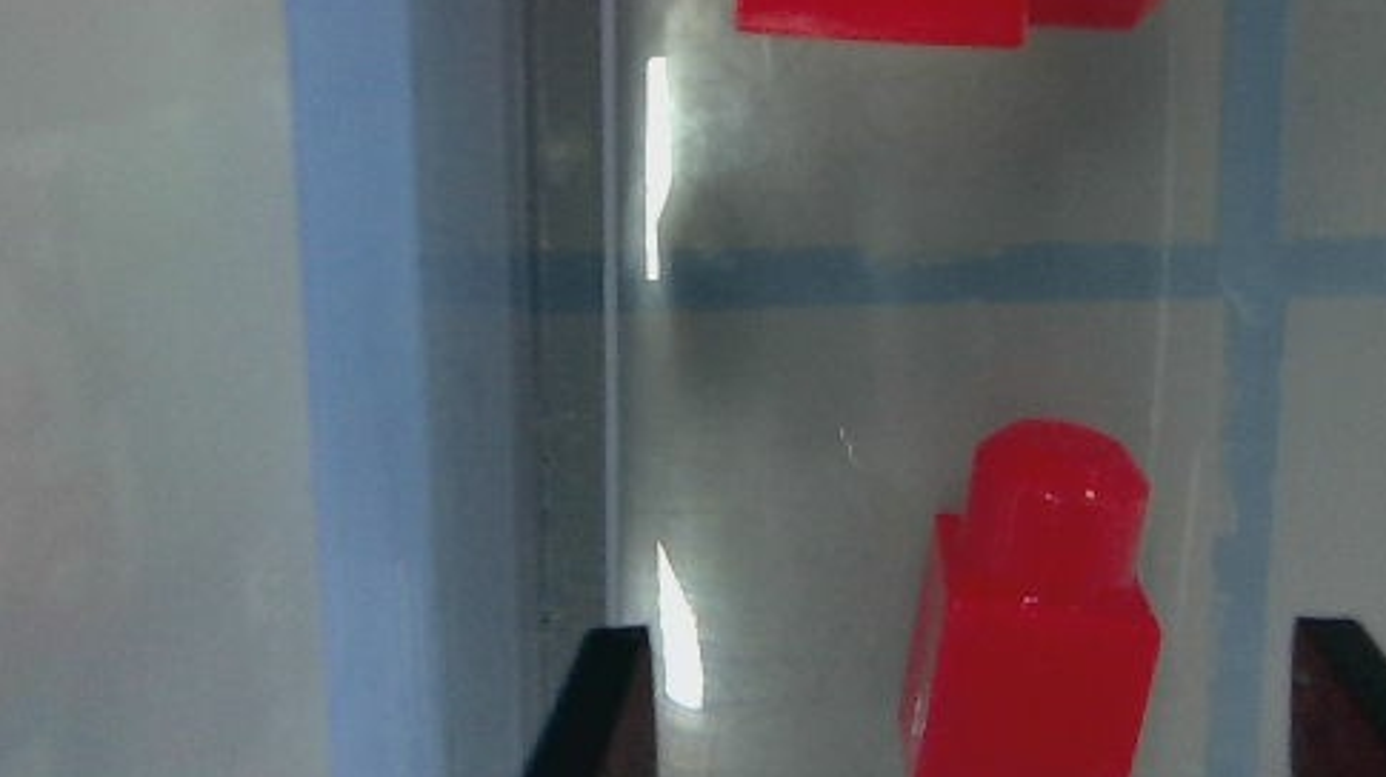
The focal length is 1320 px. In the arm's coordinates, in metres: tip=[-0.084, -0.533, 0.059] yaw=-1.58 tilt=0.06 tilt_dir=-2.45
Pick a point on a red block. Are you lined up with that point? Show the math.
Red block: pixel (1030, 681)
Spot straight below the gripper: (926, 480)
Gap right in the picture ≈ 0.012 m
Gap up in the picture ≈ -0.020 m
Picture right, in the arm's axes = (cos(yaw), sin(yaw)) = (cos(-1.58), sin(-1.58)) = (-0.009, -1.000)
Picture up, in the arm's axes = (-sin(yaw), cos(yaw)) = (1.000, -0.009)
Move = gap right · picture right + gap up · picture up = 0.012 · (-0.009, -1.000) + (-0.020) · (1.000, -0.009) = (-0.020, -0.012) m
Goal = tip + move = (-0.084, -0.533) + (-0.020, -0.012) = (-0.104, -0.545) m
Length of the move = √((-0.020)² + (-0.012)²) = 0.023 m
Lined up (within 0.02 m)? 0.023 ≥ 0.02, so no
